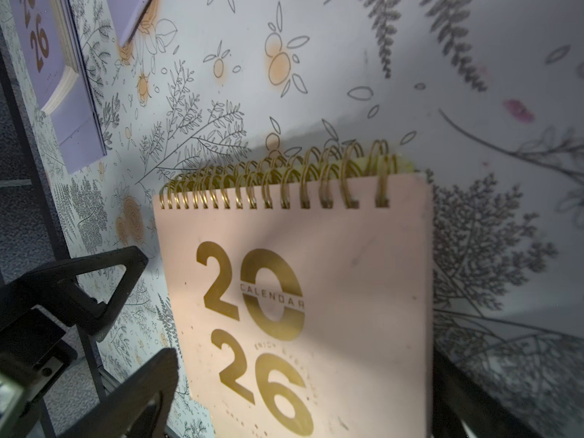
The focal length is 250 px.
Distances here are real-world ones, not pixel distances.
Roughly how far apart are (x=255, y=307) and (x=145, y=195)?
0.540 feet

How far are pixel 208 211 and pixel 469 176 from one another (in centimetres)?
10.4

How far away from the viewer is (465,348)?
86mm

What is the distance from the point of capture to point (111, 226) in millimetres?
287

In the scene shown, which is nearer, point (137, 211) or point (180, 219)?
point (180, 219)

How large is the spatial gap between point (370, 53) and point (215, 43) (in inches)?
3.41

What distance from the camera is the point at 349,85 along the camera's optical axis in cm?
9.3

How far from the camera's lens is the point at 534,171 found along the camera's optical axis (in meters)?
0.07

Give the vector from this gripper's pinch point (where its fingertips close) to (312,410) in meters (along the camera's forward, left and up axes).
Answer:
(0.008, -0.008, -0.024)

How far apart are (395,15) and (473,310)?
95 mm

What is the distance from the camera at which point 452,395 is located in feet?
0.26

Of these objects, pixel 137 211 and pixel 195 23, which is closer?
pixel 195 23

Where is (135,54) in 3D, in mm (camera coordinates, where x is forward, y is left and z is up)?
(181, 114, 112)

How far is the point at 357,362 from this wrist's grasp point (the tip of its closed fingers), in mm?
24

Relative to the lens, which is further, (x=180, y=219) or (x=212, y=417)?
(x=212, y=417)

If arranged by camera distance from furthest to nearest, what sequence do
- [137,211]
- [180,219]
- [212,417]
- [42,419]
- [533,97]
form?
[42,419], [137,211], [212,417], [180,219], [533,97]

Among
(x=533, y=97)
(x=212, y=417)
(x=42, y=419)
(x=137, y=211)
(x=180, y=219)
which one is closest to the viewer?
(x=533, y=97)

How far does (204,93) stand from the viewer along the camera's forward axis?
0.471 ft

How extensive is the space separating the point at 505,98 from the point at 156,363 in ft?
0.44

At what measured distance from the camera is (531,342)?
0.07 m

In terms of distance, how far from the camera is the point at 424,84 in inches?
3.10

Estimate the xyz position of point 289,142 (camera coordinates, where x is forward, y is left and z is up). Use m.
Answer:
(0.114, 0.001, 0.033)

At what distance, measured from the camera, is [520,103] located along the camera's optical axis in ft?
0.22

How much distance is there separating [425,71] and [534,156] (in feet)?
0.13

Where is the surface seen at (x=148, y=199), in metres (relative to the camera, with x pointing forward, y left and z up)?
(0.215, 0.125, 0.016)

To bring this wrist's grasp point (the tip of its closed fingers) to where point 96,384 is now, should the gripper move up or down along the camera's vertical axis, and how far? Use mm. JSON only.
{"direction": "down", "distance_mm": 282}

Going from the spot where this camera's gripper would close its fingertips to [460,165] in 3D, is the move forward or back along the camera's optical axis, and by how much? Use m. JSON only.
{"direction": "back", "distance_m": 0.018}
